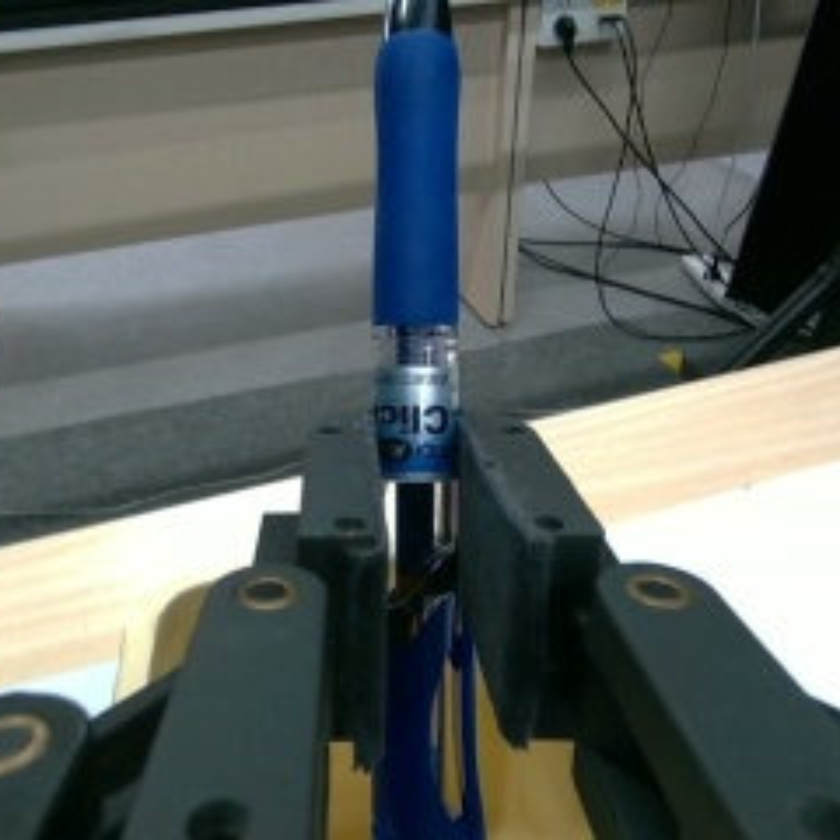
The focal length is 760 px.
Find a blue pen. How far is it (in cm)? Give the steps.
Pixel: (418, 68)
Edges: (376, 419), (456, 419)
Size in pixels = 456 - 376 = 80 px
Real size ≈ 1.0 cm
Distance from the camera = focal length × real size / size in pixels = 760 × 1.0 / 80 = 9.5 cm
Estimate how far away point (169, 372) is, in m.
1.77
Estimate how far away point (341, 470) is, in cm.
8.7
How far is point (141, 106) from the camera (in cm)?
135.0
